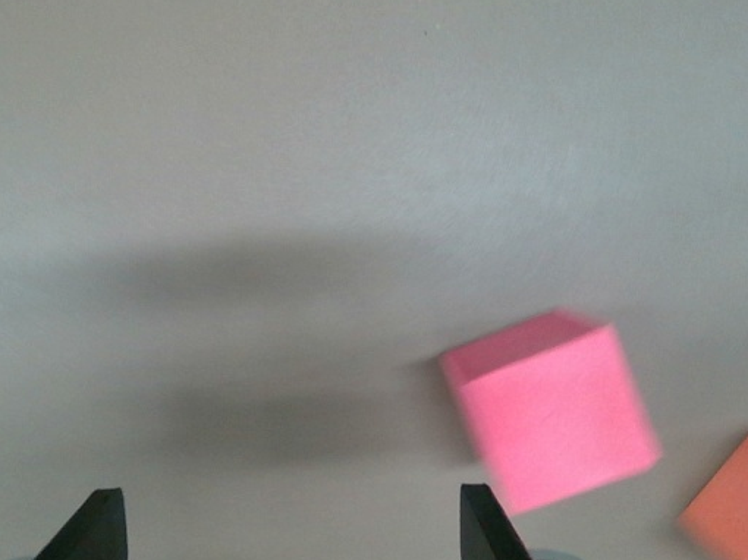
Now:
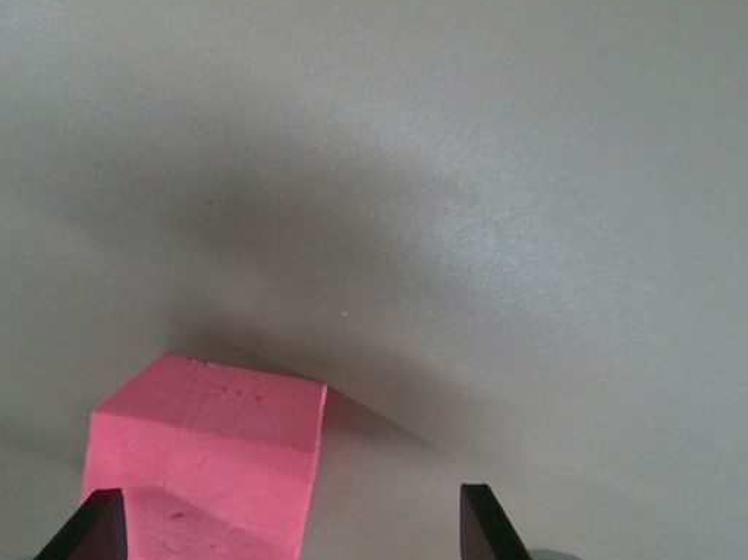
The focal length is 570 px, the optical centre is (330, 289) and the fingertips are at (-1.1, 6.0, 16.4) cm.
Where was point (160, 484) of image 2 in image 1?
[525, 404]
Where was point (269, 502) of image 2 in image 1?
[595, 376]
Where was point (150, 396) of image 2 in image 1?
[476, 363]
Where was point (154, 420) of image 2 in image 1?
[498, 369]
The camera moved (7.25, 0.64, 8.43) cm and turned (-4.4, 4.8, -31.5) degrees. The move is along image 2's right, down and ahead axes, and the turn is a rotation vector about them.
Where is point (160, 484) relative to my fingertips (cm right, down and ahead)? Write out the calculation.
Same point in image 1: (525, 404)
Lens distortion: small
Corrected for the turn = (525, 404) rotated by (4.4, -4.8, 31.5) degrees = (399, 428)
Shift in x = 399 - 160 = 239 px
Pixels from centre = 399 - 330 = 69 px
Depth = (focal length · move right - pixels from centre · move ahead) / shift = (570 · 7.25 - 69 · 8.43) / 239 = (4132.5 - 581.67) / 239 = 3550.83 / 239 = 14.9 cm
Right of the camera = (x - centre x) · depth / focal length = (160 - 330) · 14.9 / 570 = -4.4 cm
Down from the camera = (y - centre y) · depth / focal length = (484 - 289) · 14.9 / 570 = 5.1 cm
From the fingertips = (right, down, depth) - fingertips = (-4.4, 5.1, 14.9) - (-1.1, 6.0, 16.4) = (-3.3, -0.9, -1.5) cm
Between the fingers? maybe
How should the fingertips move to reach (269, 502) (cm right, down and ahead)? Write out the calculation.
Same point in image 1: (595, 376)
Lens distortion: small
Corrected for the turn = (595, 376) rotated by (4.4, -4.8, 31.5) degrees = (469, 439)
Shift in x = 469 - 269 = 200 px
Pixels from centre = 469 - 330 = 139 px
Depth = (focal length · move right - pixels from centre · move ahead) / shift = (570 · 7.25 - 139 · 8.43) / 200 = (4132.5 - 1171.77) / 200 = 2960.73 / 200 = 14.8 cm
Right of the camera = (x - centre x) · depth / focal length = (269 - 330) · 14.8 / 570 = -1.6 cm
Down from the camera = (y - centre y) · depth / focal length = (502 - 289) · 14.8 / 570 = 5.5 cm
From the fingertips = (right, down, depth) - fingertips = (-1.6, 5.5, 14.8) - (-1.1, 6.0, 16.4) = (-0.5, -0.5, -1.6) cm
Between the fingers? yes
